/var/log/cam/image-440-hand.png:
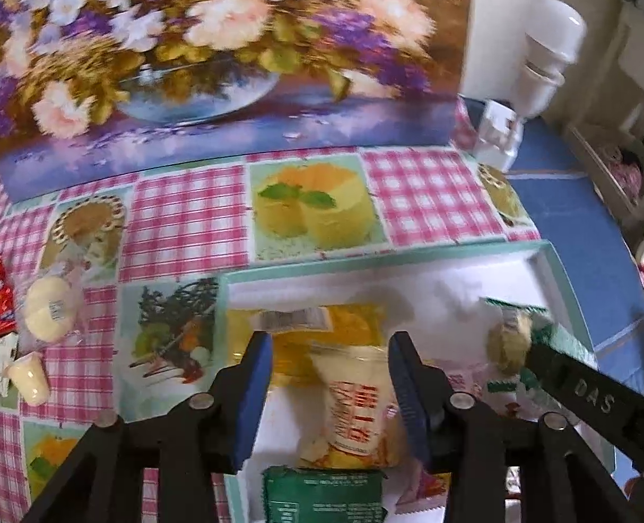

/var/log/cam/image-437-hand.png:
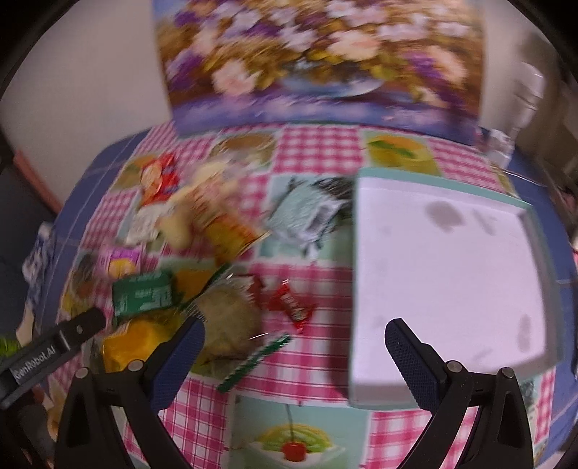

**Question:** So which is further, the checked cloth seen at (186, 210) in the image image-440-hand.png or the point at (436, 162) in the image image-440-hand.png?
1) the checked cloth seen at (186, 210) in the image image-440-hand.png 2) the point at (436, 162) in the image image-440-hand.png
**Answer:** 2) the point at (436, 162) in the image image-440-hand.png

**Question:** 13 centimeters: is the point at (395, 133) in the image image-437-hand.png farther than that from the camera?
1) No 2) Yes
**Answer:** 2) Yes

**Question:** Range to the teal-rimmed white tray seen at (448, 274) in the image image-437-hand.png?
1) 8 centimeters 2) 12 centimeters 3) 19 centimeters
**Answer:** 3) 19 centimeters

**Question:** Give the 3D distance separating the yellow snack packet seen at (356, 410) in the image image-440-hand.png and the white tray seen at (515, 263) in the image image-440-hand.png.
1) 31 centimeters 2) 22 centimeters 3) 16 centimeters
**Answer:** 2) 22 centimeters

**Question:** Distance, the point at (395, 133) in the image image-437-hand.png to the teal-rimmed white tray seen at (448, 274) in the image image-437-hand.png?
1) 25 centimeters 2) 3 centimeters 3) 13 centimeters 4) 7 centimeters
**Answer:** 1) 25 centimeters

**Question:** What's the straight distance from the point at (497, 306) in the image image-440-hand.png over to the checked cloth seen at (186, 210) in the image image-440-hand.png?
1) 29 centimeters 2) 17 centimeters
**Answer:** 1) 29 centimeters

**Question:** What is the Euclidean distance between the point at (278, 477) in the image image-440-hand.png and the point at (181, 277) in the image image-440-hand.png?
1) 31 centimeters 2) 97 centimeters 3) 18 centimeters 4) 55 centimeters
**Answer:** 3) 18 centimeters

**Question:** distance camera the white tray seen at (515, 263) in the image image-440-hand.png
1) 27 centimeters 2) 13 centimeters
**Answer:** 1) 27 centimeters

